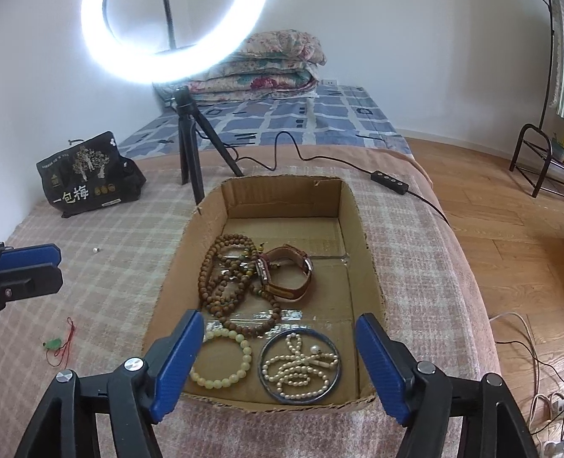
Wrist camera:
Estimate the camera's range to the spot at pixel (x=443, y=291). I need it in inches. 9.6 in.
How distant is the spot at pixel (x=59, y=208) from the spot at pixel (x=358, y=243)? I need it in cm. 59.1 cm.
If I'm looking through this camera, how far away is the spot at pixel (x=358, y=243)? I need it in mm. 251 mm.
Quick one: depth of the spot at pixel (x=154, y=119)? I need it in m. 1.057 m.
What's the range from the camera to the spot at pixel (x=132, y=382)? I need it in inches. 2.3 in.
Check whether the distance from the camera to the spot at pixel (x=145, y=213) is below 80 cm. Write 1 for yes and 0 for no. 1
